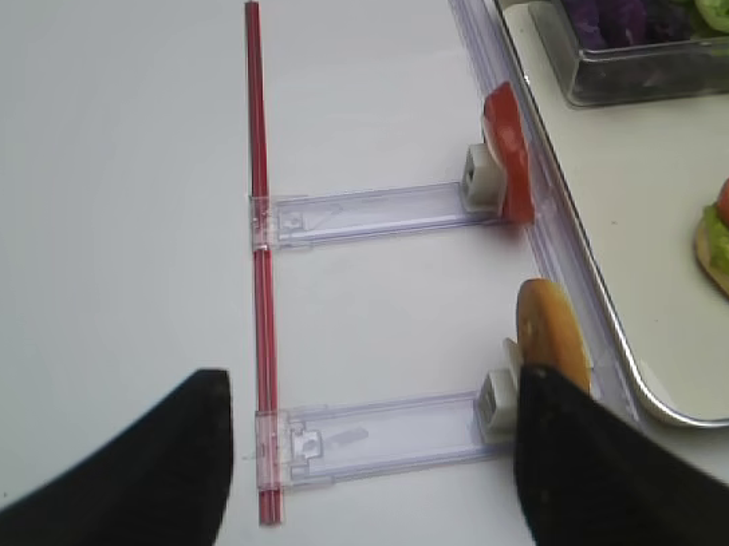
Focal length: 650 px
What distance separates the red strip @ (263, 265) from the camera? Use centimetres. 36.4 cm
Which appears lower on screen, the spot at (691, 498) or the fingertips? The spot at (691, 498)
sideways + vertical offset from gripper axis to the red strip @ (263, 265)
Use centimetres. Left 5.8 cm, then down 6.4 cm
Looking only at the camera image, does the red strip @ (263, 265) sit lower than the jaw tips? No
